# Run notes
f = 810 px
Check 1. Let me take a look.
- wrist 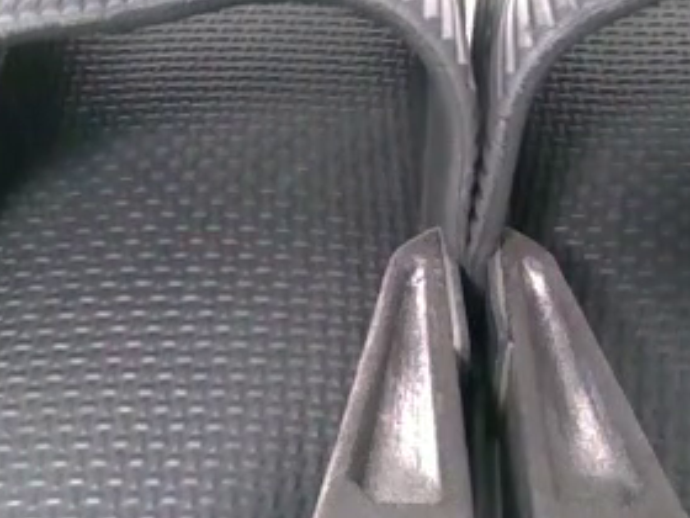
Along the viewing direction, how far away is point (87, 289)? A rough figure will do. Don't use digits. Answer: Twelve centimetres.
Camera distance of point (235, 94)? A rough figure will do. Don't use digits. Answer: Fourteen centimetres.
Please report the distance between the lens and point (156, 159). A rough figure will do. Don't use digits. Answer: Thirteen centimetres.
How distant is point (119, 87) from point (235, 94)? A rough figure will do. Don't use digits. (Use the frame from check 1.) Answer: Two centimetres.
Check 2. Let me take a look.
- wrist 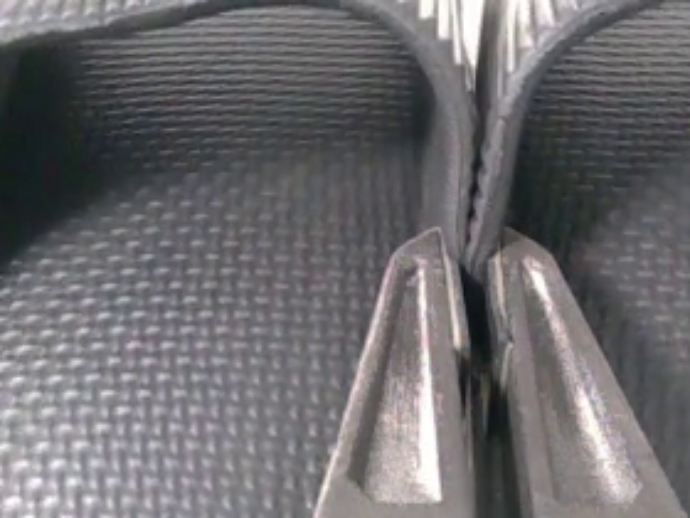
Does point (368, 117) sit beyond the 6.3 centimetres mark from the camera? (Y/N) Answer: Y.
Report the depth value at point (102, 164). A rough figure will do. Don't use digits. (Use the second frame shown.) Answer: Fifteen centimetres.
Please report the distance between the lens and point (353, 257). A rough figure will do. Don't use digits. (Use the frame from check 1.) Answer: Twelve centimetres.
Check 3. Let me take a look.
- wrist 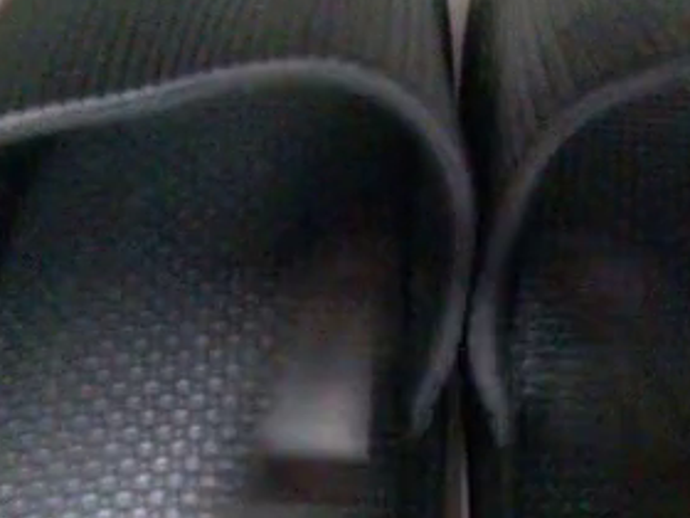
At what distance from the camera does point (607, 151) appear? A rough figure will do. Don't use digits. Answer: Eleven centimetres.
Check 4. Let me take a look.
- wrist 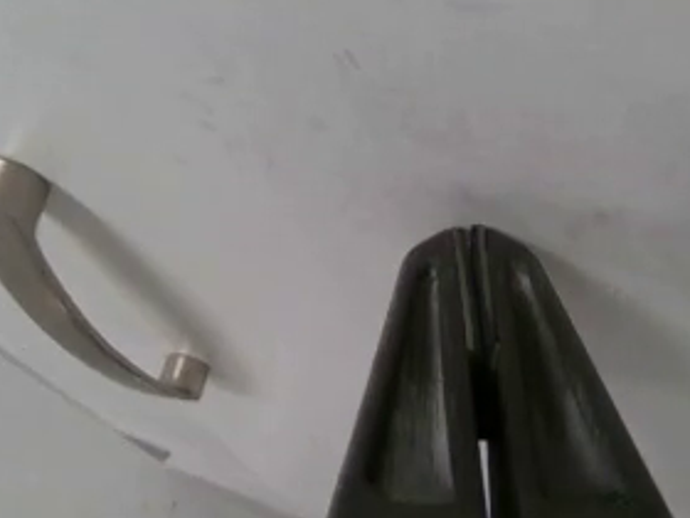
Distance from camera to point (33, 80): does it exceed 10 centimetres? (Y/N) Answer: Y.
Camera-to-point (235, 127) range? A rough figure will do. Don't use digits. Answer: Fourteen centimetres.
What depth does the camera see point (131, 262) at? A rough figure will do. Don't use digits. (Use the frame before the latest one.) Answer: Fourteen centimetres.
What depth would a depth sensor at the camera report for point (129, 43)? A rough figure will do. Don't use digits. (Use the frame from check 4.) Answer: Thirteen centimetres.
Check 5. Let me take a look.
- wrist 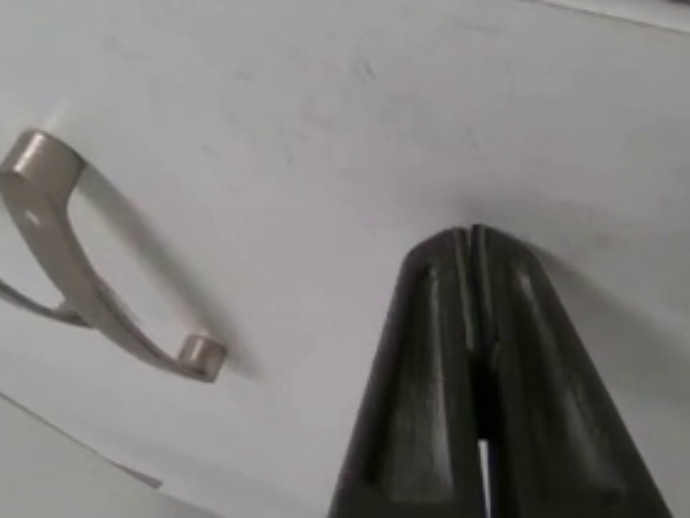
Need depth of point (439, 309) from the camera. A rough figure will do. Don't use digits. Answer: Eleven centimetres.
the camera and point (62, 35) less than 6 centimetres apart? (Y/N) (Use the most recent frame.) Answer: N.
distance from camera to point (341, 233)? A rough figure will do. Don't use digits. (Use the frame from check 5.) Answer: Sixteen centimetres.
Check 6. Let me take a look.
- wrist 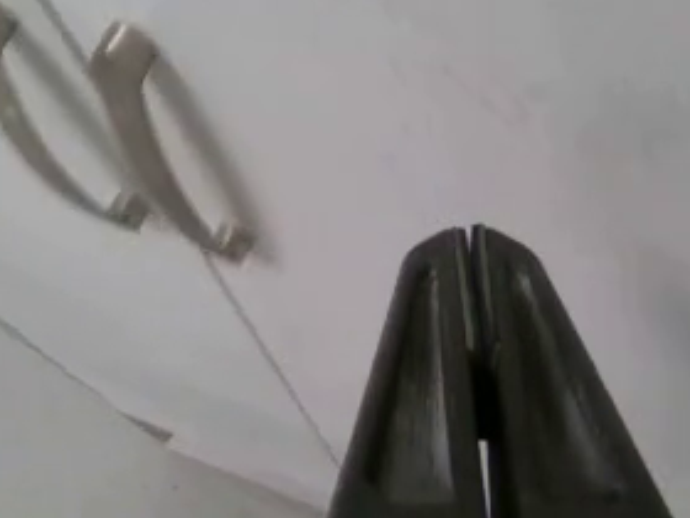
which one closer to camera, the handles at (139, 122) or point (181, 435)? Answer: The handles at (139, 122).
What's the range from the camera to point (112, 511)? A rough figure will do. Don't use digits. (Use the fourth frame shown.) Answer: Ninety-eight centimetres.
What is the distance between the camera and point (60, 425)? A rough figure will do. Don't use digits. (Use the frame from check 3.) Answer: Thirteen centimetres.
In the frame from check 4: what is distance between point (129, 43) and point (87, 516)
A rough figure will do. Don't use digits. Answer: Ninety-six centimetres.
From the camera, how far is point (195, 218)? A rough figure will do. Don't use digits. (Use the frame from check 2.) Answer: Fourteen centimetres.
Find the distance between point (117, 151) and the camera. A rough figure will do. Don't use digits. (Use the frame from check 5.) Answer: Seventeen centimetres.
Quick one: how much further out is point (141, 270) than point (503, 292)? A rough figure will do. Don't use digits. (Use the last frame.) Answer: Twenty-nine centimetres.
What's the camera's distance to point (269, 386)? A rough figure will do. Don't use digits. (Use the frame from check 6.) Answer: Fifty-one centimetres.
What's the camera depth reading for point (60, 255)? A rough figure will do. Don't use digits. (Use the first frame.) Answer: Thirteen centimetres.
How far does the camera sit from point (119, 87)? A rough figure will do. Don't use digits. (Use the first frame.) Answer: Fourteen centimetres.
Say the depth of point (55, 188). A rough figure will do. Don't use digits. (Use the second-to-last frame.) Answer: Seventeen centimetres.
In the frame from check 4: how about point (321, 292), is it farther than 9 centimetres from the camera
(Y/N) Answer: Y.
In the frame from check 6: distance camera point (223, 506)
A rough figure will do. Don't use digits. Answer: One hundred centimetres.
